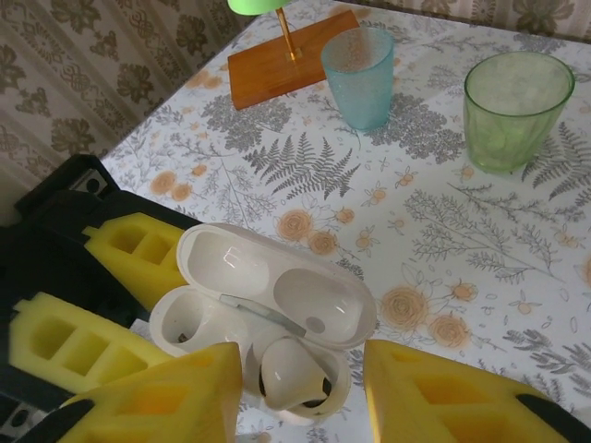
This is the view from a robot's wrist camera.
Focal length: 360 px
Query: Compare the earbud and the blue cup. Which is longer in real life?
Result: blue cup
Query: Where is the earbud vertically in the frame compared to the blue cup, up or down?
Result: down
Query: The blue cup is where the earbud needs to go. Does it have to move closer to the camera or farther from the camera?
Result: farther
